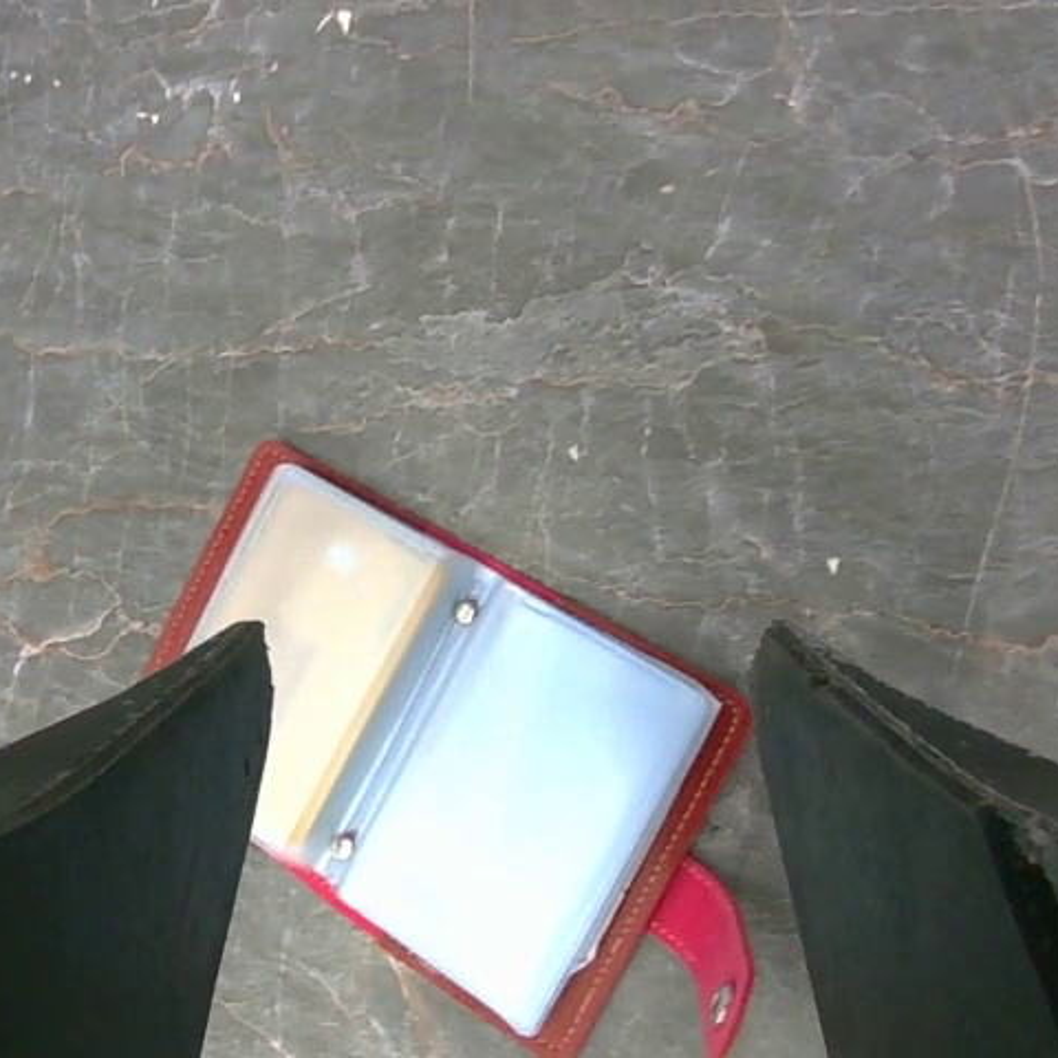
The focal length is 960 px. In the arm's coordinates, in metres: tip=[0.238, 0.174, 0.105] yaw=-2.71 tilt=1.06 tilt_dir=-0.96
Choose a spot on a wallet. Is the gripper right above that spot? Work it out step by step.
Wallet: pixel (501, 754)
Where the gripper would land: (627, 649)
Error right in the image ≈ -0.033 m
Error up in the image ≈ -0.027 m
Image right, in the arm's axes = (cos(yaw), sin(yaw)) = (cos(-2.71), sin(-2.71)) = (-0.908, -0.418)
Image up, in the arm's axes = (-sin(yaw), cos(yaw)) = (0.418, -0.908)
Move = error right × image right + error up × image up = -0.033 × (-0.908, -0.418) + (-0.027) × (0.418, -0.908) = (0.019, 0.038) m
Target = tip + move = (0.238, 0.174) + (0.019, 0.038) = (0.257, 0.212) m
Distance to move = √(0.019² + 0.038²) = 0.042 m
Lined up (within 0.02 m)? 0.042 ≥ 0.02, so no
